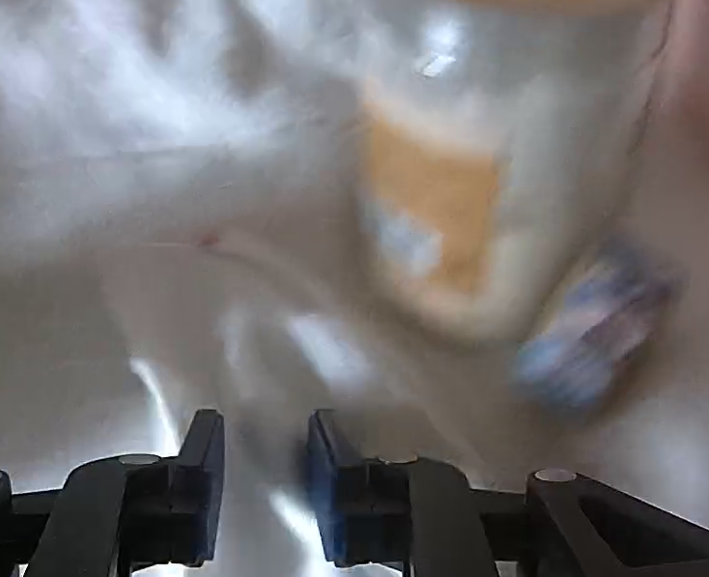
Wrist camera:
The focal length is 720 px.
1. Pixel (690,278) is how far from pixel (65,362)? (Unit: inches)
approx 6.9 inches
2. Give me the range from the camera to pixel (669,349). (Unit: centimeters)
Close to 17.6 centimeters.
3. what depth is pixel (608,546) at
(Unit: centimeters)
Its depth is about 8.0 centimeters.
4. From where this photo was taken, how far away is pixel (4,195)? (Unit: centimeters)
The camera is 23.1 centimeters from pixel (4,195).
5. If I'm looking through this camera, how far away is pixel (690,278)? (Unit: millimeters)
The camera is 190 millimeters from pixel (690,278).
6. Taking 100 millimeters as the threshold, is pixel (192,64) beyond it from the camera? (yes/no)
yes
